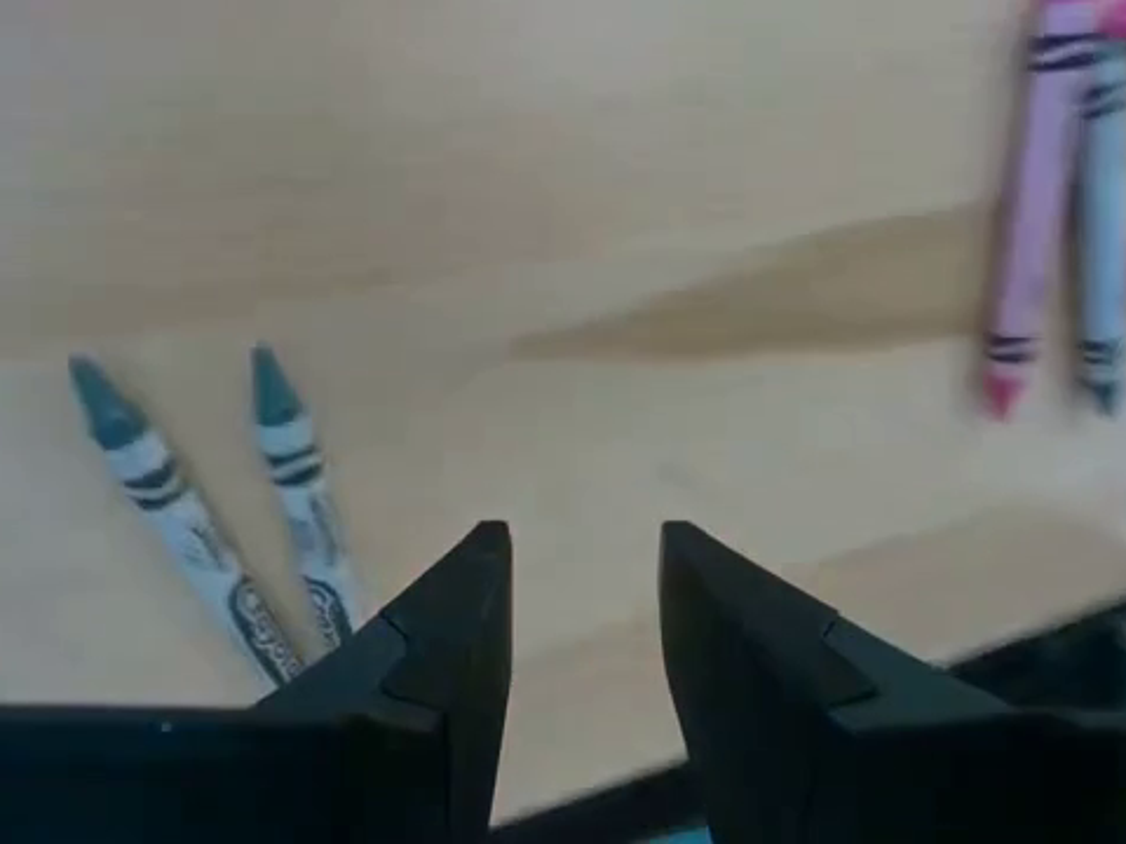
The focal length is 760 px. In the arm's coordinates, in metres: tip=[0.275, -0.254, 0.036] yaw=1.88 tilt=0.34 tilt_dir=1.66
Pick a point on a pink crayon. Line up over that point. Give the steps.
Pink crayon: at (1063, 45)
Spot straight below the gripper: (497, 435)
Offset right in the image ≈ 0.116 m
Offset up in the image ≈ 0.069 m
Image right, in the arm's axes = (cos(yaw), sin(yaw)) = (cos(1.88), sin(1.88)) = (-0.304, 0.953)
Image up, in the arm's axes = (-sin(yaw), cos(yaw)) = (-0.953, -0.304)
Move = offset right * image right + offset up * image up = 0.116 * (-0.304, 0.953) + 0.069 * (-0.953, -0.304) = (-0.101, 0.090) m
New position = tip + move = (0.275, -0.254) + (-0.101, 0.090) = (0.174, -0.164) m
Length of the move = sqrt((-0.101)^2 + 0.090^2) = 0.135 m
Lined up already (within 0.02 m)? 0.135 >= 0.02, so no
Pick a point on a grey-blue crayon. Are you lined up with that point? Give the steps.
Grey-blue crayon: at (146, 470)
Spot straight below the gripper: (497, 435)
Offset right in the image ≈ -0.063 m
Offset up in the image ≈ 0.003 m
Image right, in the arm's axes = (cos(yaw), sin(yaw)) = (cos(1.88), sin(1.88)) = (-0.304, 0.953)
Image up, in the arm's axes = (-sin(yaw), cos(yaw)) = (-0.953, -0.304)
Move = offset right * image right + offset up * image up = -0.063 * (-0.304, 0.953) + 0.003 * (-0.953, -0.304) = (0.016, -0.061) m
New position = tip + move = (0.275, -0.254) + (0.016, -0.061) = (0.291, -0.315) m
Length of the move = sqrt(0.016^2 + (-0.061)^2) = 0.063 m
Lined up (within 0.02 m)? 0.063 >= 0.02, so no
